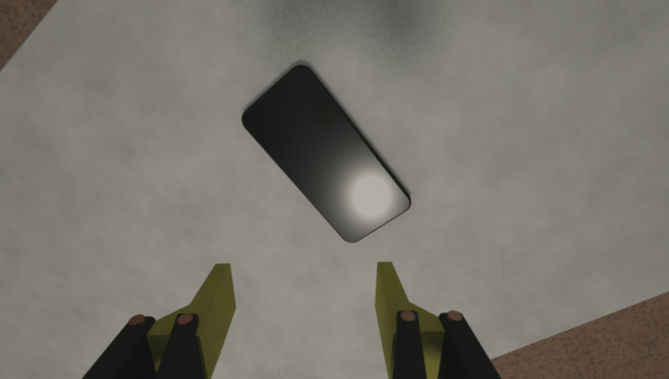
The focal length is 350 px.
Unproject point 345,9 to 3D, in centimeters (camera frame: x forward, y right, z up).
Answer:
(25.6, 0.8, 13.1)

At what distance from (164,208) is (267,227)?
0.102 metres

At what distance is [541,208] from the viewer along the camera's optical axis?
0.987ft

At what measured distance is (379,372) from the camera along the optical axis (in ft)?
1.309

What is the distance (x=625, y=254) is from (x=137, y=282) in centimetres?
47.7

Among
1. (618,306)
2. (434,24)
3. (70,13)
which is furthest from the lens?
(618,306)

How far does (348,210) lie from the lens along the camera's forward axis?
312 mm

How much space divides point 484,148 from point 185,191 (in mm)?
268

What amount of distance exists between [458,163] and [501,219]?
66 mm

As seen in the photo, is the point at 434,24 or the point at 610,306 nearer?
the point at 434,24

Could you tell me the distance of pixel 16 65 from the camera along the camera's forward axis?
29.9 cm

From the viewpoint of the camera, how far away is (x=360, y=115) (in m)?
0.286

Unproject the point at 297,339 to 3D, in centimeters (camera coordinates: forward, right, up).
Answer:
(39.2, -4.2, -16.6)

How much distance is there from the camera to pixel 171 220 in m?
0.346

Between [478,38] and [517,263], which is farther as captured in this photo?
[517,263]

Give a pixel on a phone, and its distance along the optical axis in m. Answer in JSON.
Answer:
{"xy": [325, 155], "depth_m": 0.294}

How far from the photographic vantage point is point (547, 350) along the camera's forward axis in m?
1.136

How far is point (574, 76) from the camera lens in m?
0.258
